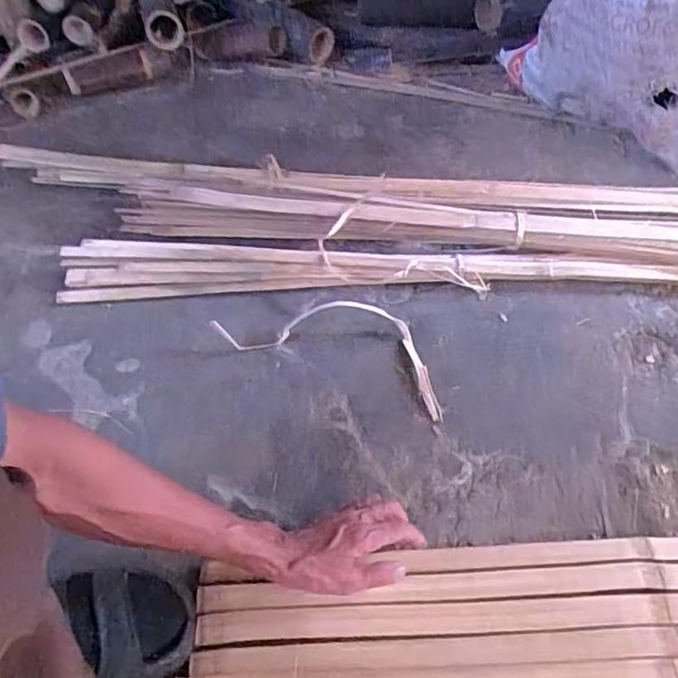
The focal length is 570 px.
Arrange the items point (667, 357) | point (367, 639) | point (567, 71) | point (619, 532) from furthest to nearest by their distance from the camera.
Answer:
point (567, 71), point (667, 357), point (619, 532), point (367, 639)

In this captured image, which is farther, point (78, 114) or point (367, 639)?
point (78, 114)

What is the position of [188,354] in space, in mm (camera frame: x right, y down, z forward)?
(-202, 21, 770)

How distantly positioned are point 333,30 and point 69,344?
99.7 centimetres

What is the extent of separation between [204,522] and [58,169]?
77.0cm

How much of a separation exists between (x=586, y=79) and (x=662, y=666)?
926mm

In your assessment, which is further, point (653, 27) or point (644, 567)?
point (653, 27)

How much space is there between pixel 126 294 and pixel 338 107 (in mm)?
676

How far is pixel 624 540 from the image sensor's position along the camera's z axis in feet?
1.972

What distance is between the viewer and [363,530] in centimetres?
54.8

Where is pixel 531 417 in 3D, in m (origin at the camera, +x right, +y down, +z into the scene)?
(0.237, 0.097, 0.707)

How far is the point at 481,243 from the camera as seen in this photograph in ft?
2.803

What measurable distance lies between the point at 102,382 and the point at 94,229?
32.0 cm

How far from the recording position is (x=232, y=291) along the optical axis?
2.701ft

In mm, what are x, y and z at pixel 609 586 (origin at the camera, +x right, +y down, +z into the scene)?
(270, 247, 571)

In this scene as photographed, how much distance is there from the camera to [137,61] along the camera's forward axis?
4.241 ft

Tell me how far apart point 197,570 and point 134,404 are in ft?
0.751

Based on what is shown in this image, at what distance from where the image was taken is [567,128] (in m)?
1.112

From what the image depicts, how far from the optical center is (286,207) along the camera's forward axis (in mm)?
847

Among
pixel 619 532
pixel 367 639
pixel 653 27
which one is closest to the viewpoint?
pixel 367 639

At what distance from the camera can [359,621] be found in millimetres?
548

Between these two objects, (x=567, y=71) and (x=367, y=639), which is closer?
(x=367, y=639)

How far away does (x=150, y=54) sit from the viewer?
1.287m
